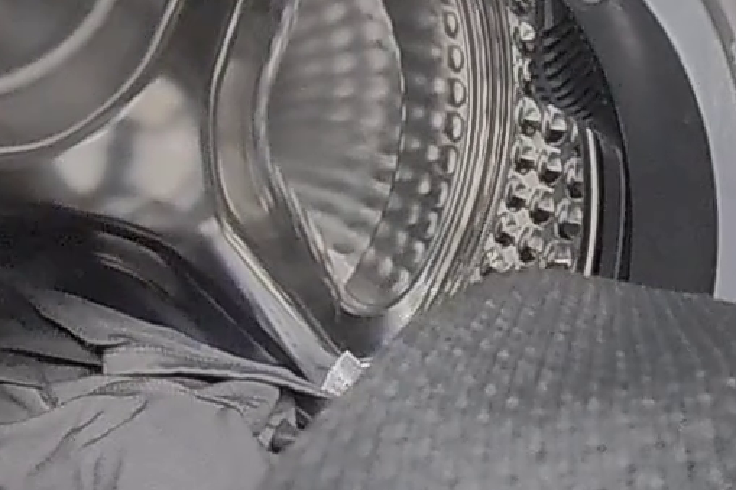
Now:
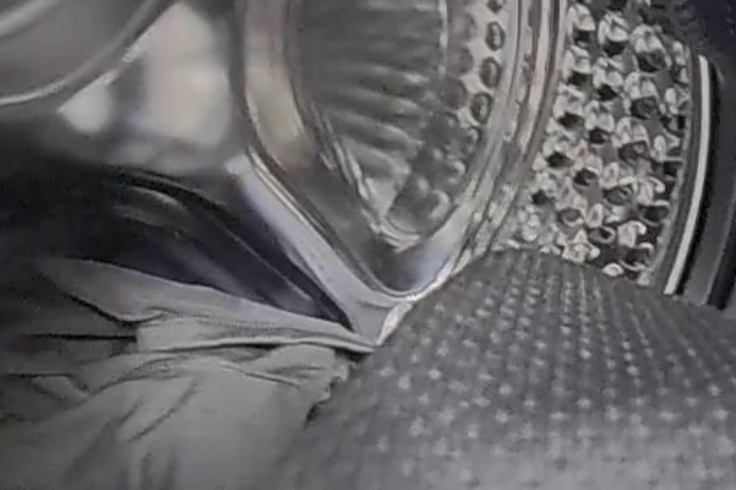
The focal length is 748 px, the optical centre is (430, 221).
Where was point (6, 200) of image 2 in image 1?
out of view
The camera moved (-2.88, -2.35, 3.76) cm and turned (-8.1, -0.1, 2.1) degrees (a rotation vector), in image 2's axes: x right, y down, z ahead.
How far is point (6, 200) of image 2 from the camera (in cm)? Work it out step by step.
Match in image 1: out of view, so can't triangulate
Estimated depth ~ 33.5 cm
